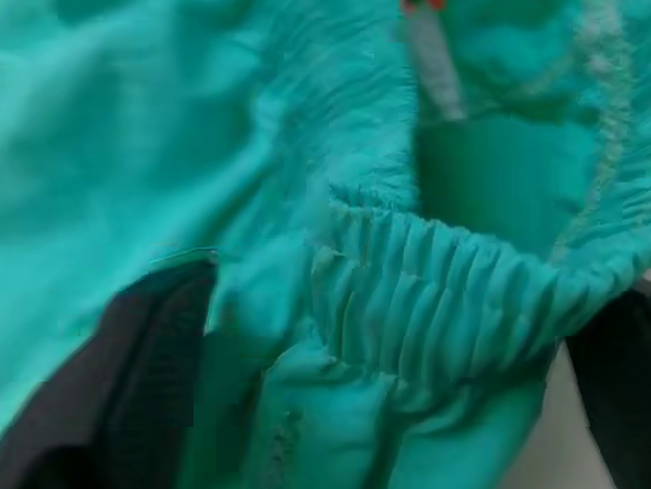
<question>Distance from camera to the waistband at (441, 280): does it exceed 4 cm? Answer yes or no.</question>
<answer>yes</answer>
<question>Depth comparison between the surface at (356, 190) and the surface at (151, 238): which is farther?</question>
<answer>surface at (151, 238)</answer>
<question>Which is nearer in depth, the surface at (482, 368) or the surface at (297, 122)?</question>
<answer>surface at (482, 368)</answer>
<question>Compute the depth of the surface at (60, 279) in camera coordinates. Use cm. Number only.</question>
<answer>10.8</answer>
